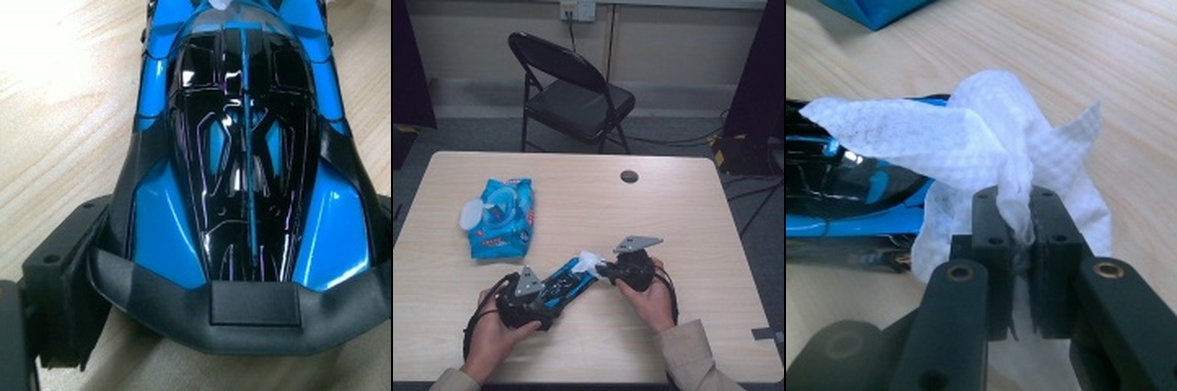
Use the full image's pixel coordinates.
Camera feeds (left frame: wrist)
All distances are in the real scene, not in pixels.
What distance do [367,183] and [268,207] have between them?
0.023 m

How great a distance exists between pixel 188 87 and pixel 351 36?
102mm

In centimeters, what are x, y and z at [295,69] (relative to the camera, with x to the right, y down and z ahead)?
(2.9, -3.6, 10.0)

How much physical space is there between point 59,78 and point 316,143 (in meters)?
0.108

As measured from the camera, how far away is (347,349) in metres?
0.091

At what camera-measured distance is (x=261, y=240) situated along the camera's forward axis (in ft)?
0.258

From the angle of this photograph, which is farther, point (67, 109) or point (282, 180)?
point (67, 109)

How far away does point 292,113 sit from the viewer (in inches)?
3.62

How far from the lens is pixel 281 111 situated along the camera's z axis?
3.60 inches

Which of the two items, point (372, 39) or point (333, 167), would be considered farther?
point (372, 39)

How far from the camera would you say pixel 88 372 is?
90 millimetres

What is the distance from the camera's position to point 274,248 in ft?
0.256

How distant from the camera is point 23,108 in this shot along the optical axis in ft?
0.450

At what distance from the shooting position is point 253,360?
9.1 cm

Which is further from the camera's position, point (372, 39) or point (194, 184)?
point (372, 39)

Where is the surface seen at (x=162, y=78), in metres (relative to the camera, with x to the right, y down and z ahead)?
(-0.010, -0.037, 0.111)

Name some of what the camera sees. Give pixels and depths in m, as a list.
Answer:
- toy car [245,163]: 0.086 m
